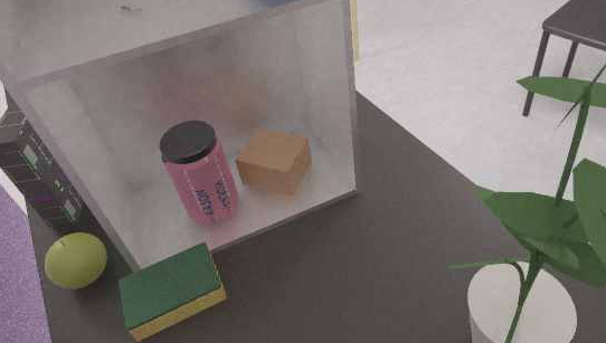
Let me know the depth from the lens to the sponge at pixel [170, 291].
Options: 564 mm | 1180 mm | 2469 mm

564 mm

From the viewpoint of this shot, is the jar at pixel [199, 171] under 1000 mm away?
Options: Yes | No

Yes

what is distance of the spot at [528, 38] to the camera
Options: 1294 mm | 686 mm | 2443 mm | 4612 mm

2443 mm

